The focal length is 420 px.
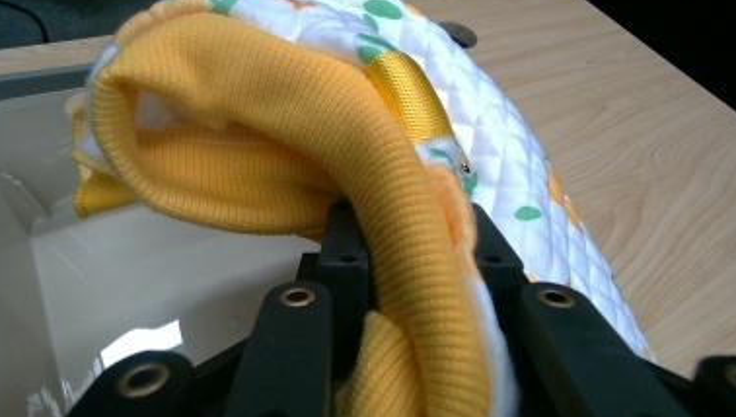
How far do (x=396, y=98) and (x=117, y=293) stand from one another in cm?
21.5

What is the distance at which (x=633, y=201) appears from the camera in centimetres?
36.5

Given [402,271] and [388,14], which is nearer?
[402,271]

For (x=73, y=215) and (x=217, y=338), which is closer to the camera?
(x=217, y=338)

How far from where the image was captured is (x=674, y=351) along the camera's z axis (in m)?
0.288

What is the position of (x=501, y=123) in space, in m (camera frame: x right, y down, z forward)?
(0.040, -0.026, 0.128)

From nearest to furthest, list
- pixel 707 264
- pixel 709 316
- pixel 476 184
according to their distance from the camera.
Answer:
pixel 476 184, pixel 709 316, pixel 707 264

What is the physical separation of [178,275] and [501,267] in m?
0.217

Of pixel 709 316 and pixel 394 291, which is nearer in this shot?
pixel 394 291

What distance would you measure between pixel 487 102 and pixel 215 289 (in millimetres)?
188

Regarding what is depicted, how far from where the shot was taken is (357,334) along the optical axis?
7.7cm

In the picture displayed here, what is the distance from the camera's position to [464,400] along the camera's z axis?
0.064 m

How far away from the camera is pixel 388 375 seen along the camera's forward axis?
70 mm

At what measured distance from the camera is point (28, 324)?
19.8 centimetres

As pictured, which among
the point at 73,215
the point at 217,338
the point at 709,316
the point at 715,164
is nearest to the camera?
the point at 217,338

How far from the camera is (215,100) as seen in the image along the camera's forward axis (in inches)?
3.27

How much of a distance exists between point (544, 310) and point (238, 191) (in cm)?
6.8

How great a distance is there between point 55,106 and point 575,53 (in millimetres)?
504

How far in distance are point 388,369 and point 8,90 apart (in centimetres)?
23.2

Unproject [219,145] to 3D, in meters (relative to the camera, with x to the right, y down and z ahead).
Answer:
(-0.034, -0.014, 0.095)

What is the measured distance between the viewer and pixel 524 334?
0.069m

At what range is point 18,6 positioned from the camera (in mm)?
1301

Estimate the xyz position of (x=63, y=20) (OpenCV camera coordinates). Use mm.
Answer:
(-966, -596, 1310)
